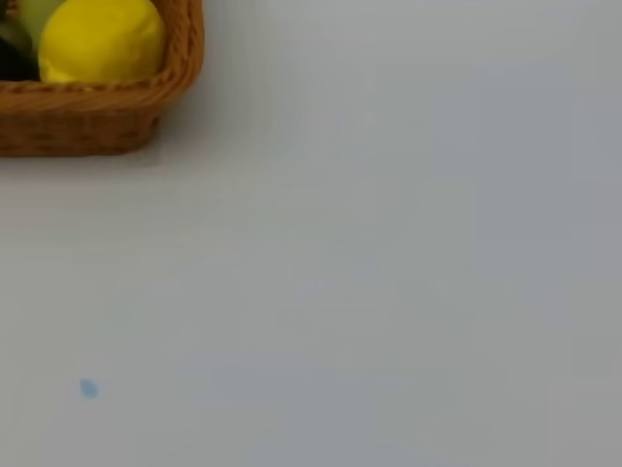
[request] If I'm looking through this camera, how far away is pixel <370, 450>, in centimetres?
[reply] 41.4 centimetres
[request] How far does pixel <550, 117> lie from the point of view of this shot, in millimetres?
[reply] 591 millimetres
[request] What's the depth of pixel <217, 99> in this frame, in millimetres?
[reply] 588 millimetres
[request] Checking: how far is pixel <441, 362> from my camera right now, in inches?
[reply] 17.8 inches
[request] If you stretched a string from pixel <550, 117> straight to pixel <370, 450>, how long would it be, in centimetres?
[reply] 27.3 centimetres
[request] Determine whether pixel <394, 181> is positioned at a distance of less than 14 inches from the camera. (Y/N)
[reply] N
